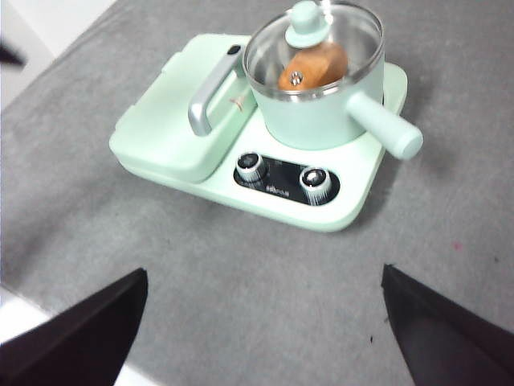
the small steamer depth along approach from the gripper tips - 0.28 m
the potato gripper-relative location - right by 0.06 m, up by 0.06 m and forward by 0.31 m
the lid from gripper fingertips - 0.32 m
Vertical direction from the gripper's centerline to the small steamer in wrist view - up
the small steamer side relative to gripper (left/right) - right
